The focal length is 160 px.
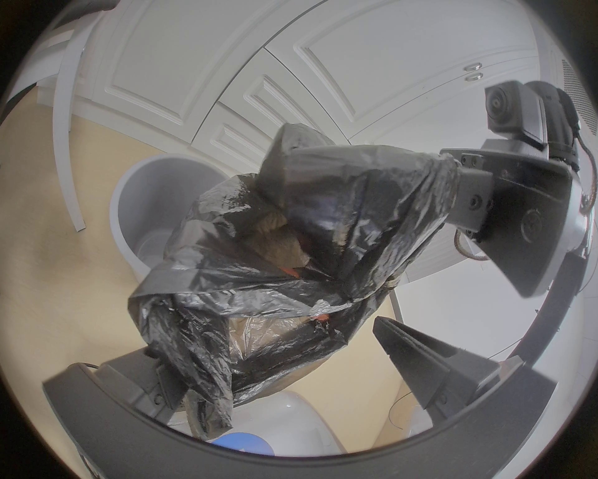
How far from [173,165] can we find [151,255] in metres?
0.233

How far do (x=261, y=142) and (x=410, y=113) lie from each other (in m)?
0.551

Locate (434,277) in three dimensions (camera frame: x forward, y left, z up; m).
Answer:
(1.548, -1.634, -0.444)

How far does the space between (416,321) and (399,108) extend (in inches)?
83.24

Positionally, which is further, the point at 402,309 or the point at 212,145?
the point at 402,309

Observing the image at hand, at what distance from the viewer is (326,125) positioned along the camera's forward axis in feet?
1.468

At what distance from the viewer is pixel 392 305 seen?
69.39 inches

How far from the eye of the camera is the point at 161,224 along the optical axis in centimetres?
31.8

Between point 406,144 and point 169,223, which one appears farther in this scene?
point 406,144

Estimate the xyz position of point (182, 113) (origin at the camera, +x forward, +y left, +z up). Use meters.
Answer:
(0.327, 0.333, 0.365)

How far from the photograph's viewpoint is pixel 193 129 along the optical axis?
381 mm

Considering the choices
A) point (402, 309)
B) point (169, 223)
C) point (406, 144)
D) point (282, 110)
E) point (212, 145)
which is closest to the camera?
point (169, 223)

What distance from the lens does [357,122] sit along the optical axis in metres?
0.449

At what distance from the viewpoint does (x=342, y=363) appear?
599mm

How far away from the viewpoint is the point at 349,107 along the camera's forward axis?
40.4cm

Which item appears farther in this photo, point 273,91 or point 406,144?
point 406,144

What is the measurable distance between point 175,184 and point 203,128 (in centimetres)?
27.7

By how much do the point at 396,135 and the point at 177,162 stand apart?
2.317 ft

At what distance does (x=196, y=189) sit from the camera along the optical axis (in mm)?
287

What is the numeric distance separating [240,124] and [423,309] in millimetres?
2322

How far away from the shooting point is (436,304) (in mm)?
1434

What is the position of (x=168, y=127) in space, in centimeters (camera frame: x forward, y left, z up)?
(34.4, 39.9, 34.6)

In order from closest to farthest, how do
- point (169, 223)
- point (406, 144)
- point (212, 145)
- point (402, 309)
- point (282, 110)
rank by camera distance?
point (169, 223) → point (282, 110) → point (212, 145) → point (406, 144) → point (402, 309)
